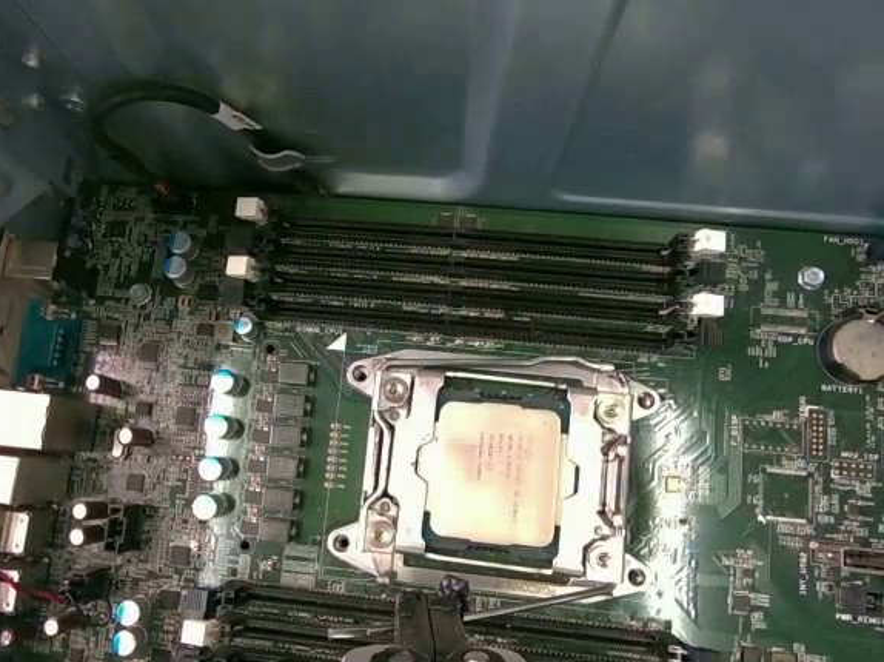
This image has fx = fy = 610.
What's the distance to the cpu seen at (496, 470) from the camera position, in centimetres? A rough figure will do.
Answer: 19 centimetres
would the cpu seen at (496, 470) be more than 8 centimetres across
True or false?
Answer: false
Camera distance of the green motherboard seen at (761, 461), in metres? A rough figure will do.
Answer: 0.20 metres
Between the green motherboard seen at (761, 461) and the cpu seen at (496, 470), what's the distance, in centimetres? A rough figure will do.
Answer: 9 centimetres
